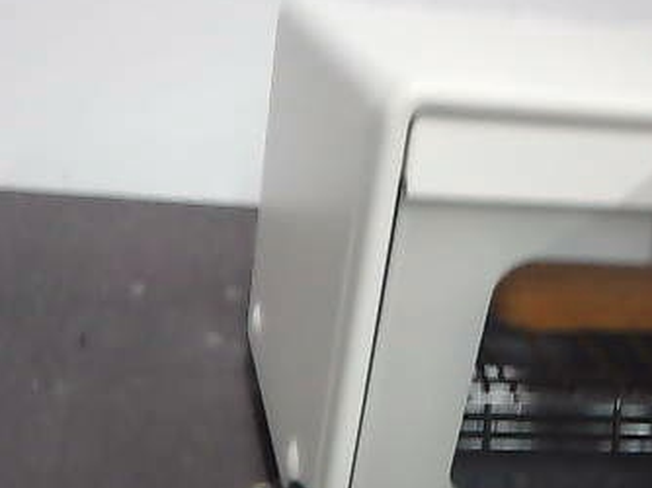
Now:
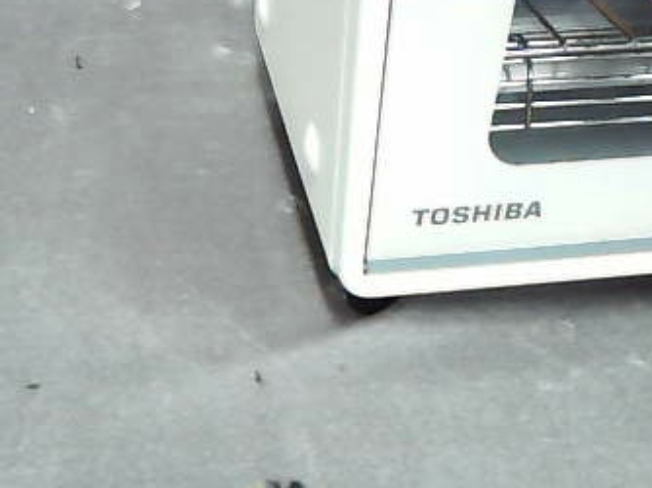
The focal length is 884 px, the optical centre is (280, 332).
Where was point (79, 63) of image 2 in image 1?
[83, 341]
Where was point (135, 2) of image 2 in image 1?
[139, 288]
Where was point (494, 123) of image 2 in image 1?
[456, 460]
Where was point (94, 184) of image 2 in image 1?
[87, 462]
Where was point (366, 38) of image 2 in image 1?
[349, 387]
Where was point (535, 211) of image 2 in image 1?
out of view
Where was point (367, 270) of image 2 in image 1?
out of view
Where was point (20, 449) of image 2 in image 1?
out of view
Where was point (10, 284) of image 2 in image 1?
out of view
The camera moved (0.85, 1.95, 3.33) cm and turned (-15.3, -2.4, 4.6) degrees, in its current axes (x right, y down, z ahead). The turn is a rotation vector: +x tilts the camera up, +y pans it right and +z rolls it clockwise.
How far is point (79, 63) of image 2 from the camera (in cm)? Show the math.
Match in image 1: (83, 341)
Lens distortion: small
With the camera's turn undone = (83, 341) rotated by (15.3, 2.4, -4.6) degrees = (108, 116)
Parallax in y = 116 − 63 = 53 px
Pixels from centre = 116 − 332 = -216 px
Depth = (focal length × move down − pixels from centre × move ahead) ÷ parallax = (884 × 1.95 − (-216) × 3.33) ÷ 53 = (1723.8 − (-719.28)) ÷ 53 = 2443.08 ÷ 53 = 46.1 cm
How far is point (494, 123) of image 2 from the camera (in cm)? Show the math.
Match in image 1: (456, 460)
Lens distortion: small
With the camera's turn undone = (456, 460) rotated by (15.3, 2.4, -4.6) degrees = (495, 207)
Parallax in y = 207 − 123 = 84 px
Pixels from centre = 207 − 332 = -125 px
Depth = (focal length × move down − pixels from centre × move ahead) ÷ parallax = (884 × 1.95 − (-125) × 3.33) ÷ 84 = (1723.8 − (-416.25)) ÷ 84 = 2140.05 ÷ 84 = 25.5 cm
